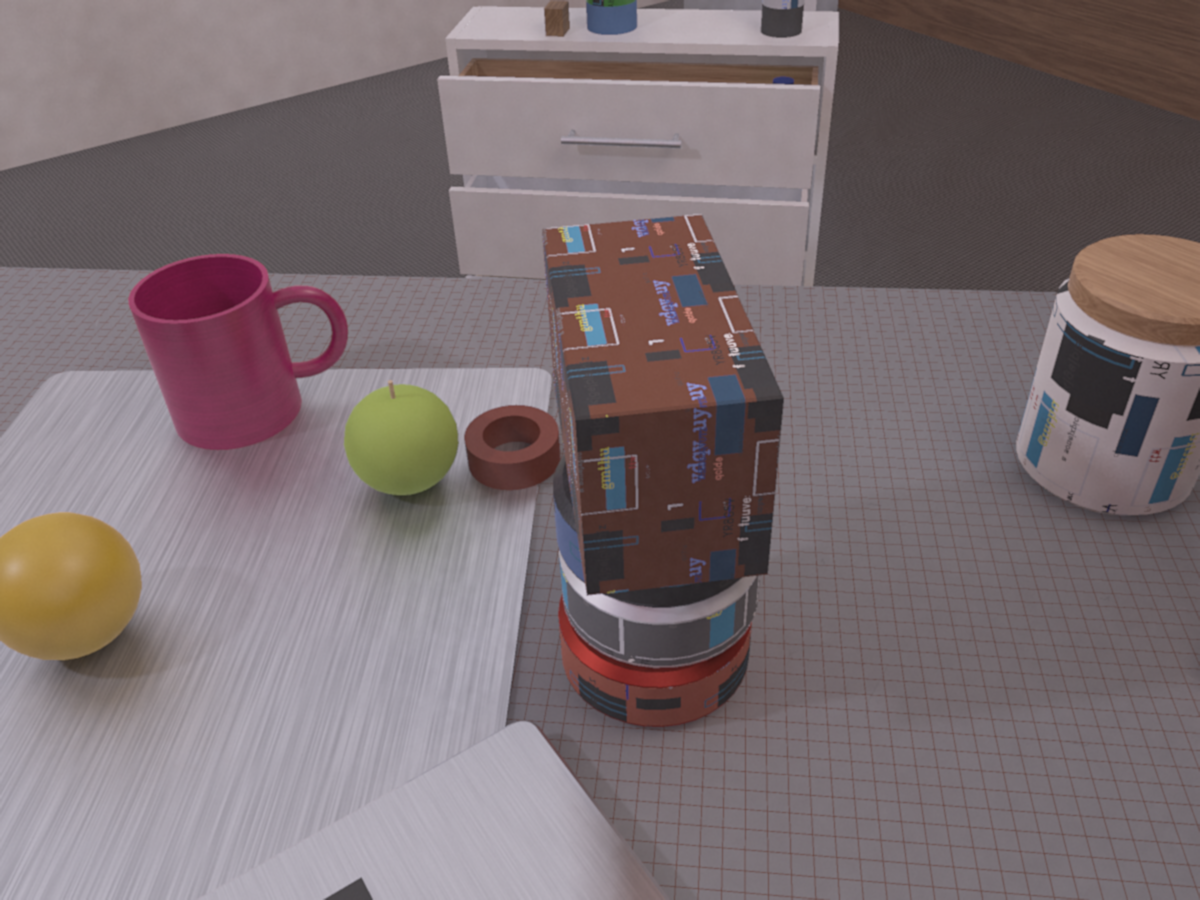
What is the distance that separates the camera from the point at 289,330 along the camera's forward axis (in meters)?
0.704

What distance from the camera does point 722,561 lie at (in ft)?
1.180

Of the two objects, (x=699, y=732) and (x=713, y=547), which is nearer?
(x=713, y=547)

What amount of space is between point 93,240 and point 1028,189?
2598 mm

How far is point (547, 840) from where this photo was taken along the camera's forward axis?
390mm

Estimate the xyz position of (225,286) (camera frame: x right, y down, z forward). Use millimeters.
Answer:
(-221, -97, 614)

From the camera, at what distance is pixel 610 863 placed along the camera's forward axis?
15.04 inches

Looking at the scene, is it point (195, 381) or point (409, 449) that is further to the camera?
point (195, 381)

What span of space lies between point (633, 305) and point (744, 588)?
0.127 metres

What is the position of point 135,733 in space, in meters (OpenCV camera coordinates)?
(-0.201, 0.123, 0.449)

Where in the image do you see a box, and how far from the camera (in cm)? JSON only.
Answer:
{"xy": [660, 405], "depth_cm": 31.6}

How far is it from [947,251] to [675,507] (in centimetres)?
251.4

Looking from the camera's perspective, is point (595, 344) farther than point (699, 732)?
No

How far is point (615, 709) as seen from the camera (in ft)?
1.441

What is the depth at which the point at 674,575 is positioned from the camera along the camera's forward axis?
14.22 inches

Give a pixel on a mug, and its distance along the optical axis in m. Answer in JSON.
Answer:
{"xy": [228, 352], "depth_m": 0.564}

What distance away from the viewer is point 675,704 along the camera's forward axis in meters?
0.431

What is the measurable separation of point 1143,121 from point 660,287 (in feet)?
11.311

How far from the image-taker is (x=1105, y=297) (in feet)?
1.564
